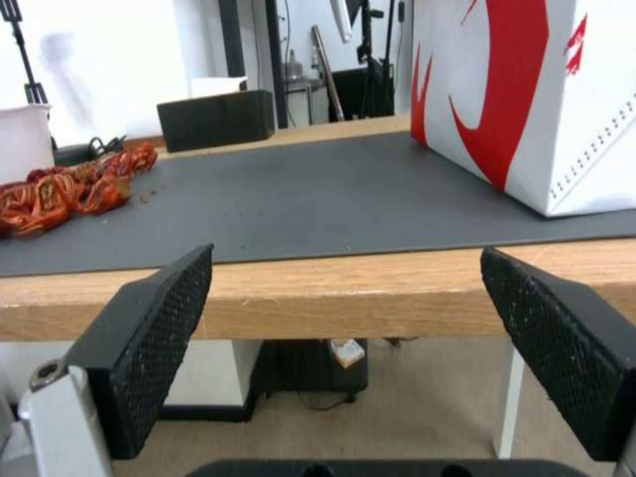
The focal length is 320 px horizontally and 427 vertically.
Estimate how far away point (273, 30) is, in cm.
130.0
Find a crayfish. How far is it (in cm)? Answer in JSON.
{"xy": [40, 203], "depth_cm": 34.4}
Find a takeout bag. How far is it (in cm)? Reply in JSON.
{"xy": [524, 98], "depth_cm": 20.3}
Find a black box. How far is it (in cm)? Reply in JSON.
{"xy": [235, 118], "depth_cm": 66.2}
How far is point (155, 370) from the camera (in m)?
0.083
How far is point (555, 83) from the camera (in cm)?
17.9
